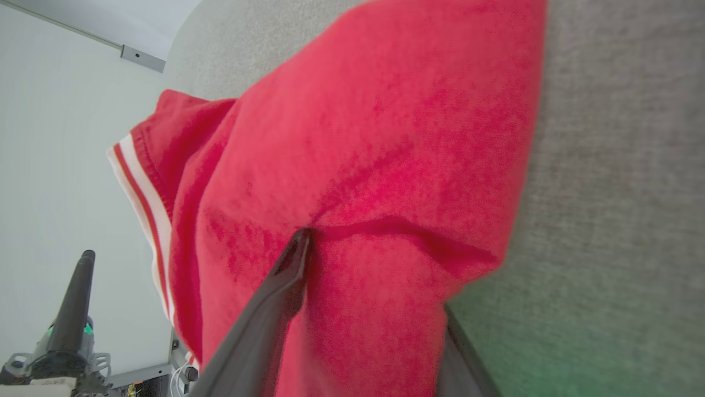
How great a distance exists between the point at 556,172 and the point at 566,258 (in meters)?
0.024

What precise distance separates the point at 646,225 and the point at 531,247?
2.6cm

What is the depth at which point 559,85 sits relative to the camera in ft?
0.250

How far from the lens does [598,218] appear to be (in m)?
0.068

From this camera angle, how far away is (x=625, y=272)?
2.52 inches

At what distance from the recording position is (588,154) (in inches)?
2.79

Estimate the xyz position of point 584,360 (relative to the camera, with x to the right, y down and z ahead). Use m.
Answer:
(0.061, 0.042, 0.067)

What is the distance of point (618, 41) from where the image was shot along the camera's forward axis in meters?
0.068

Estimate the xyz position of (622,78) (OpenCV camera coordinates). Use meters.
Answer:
(0.071, -0.031, 0.067)

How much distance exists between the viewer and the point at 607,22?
0.070 meters

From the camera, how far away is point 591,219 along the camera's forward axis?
6.9 cm

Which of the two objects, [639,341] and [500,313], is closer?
[639,341]

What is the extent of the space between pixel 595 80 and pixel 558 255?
49mm

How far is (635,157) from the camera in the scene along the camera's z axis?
0.064 metres

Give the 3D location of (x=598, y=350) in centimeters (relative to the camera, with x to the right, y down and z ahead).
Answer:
(6.3, 3.9, 6.6)

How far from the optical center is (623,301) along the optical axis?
64 mm

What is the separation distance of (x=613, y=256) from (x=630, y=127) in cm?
3.3

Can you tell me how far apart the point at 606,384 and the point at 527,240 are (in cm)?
3.9
